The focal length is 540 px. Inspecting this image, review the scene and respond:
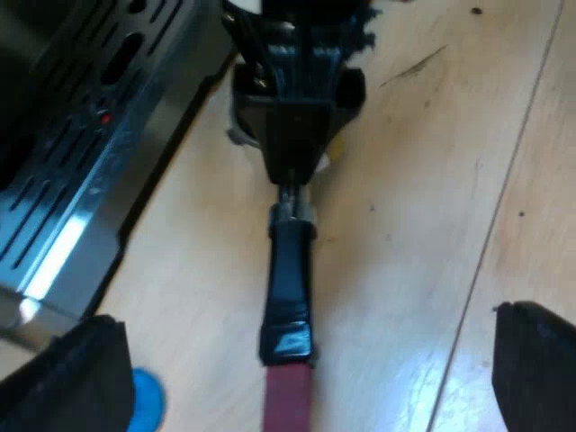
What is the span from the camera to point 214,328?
376mm

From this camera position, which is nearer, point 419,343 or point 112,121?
point 419,343

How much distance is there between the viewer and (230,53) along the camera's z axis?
0.486 m

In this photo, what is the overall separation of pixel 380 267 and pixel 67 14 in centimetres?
35.1

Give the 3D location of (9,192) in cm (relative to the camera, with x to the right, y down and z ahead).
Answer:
(-20.6, -2.7, 39.8)

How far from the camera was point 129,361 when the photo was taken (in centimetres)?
11.9

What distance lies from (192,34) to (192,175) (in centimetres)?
11.1

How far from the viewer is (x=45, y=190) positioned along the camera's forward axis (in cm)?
39.2

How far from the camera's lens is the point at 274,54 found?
200 millimetres

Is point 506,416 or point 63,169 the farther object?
point 63,169

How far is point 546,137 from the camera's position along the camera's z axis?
39.1cm

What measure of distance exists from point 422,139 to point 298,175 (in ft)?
0.654

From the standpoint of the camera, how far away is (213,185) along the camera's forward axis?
433 mm

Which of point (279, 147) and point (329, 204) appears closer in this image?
point (279, 147)

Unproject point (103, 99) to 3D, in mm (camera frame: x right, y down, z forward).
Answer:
(-148, -101, 425)

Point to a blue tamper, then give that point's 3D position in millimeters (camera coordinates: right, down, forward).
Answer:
(145,401), at (-93, 107, 342)

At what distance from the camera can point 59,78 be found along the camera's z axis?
0.444 meters

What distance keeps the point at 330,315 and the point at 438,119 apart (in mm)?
174
